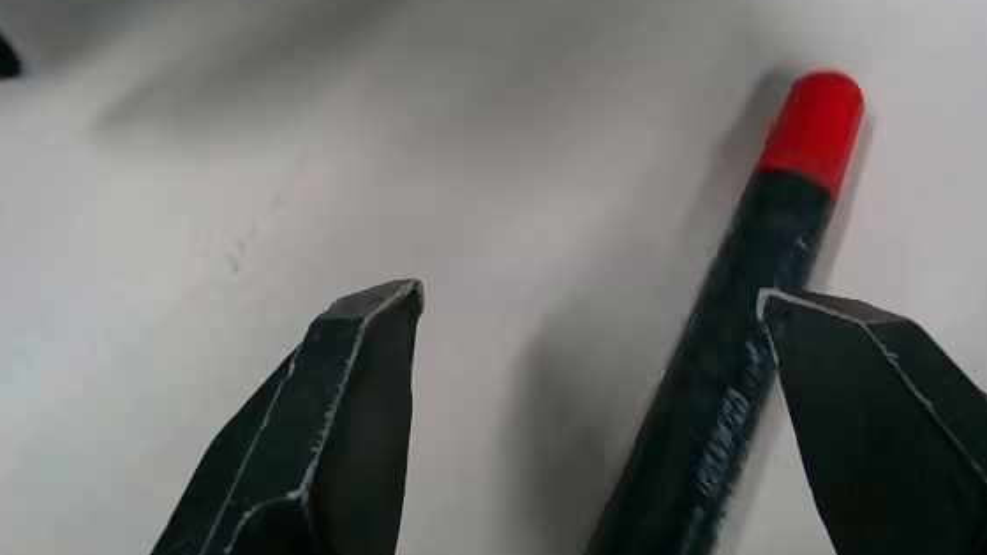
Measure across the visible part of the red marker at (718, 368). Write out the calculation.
Physical size ≈ 1.8 cm
Endpoints: (673, 353), (768, 386)
Apparent size = √((768 − 673)² + (386 − 353)²) = 101 px
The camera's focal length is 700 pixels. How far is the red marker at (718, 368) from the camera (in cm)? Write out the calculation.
Distance from the camera = focal length × physical size ÷ apparent size = 700 × 1.8 ÷ 101 = 12.5 cm
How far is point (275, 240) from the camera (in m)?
0.16
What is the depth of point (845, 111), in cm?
15.5
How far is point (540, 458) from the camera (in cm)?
13.0
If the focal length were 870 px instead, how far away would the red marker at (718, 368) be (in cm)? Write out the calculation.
Distance from the camera = focal length × physical size ÷ apparent size = 870 × 1.8 ÷ 101 = 15.5 cm
